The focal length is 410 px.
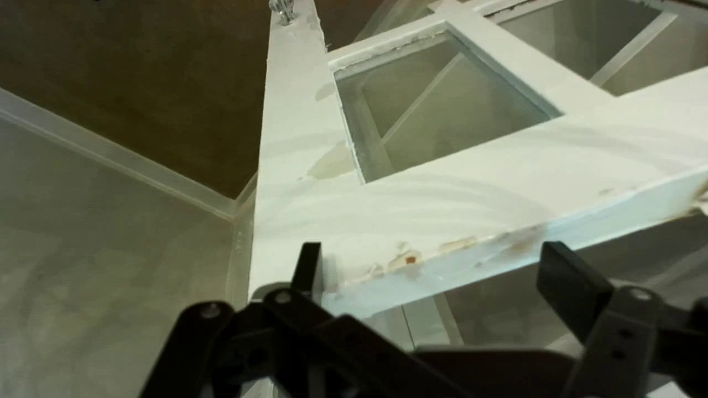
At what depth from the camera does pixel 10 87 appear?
38.84 inches

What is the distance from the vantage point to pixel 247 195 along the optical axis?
1.251 meters

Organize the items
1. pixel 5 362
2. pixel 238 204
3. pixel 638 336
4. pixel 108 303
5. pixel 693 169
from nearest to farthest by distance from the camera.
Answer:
1. pixel 638 336
2. pixel 693 169
3. pixel 5 362
4. pixel 108 303
5. pixel 238 204

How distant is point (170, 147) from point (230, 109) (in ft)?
0.692

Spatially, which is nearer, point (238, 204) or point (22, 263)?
point (22, 263)

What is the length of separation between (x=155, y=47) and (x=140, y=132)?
0.246 meters

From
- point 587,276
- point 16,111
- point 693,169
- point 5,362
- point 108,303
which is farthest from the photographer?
point 16,111

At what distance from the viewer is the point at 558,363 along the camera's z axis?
9.1 cm

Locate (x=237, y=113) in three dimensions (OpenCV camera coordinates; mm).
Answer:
(-325, -241, 1109)

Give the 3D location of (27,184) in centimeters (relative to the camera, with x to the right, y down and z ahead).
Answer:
(-71.4, -3.6, 88.1)

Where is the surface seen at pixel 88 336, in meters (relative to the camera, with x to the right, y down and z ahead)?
(-0.494, 0.249, 0.749)

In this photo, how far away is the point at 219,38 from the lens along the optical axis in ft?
3.238

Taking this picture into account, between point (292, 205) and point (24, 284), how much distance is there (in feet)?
2.621

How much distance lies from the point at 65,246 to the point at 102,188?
21.2 cm

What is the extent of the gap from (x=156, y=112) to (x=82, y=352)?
61.6cm

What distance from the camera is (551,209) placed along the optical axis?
155mm

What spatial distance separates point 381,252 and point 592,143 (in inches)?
4.04

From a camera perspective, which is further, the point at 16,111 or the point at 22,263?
the point at 16,111

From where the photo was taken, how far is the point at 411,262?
0.156 meters

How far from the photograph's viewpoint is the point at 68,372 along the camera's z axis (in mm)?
690

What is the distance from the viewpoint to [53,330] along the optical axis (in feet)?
2.358

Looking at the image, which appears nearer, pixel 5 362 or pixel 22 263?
pixel 5 362

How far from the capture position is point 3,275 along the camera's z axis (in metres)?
0.727
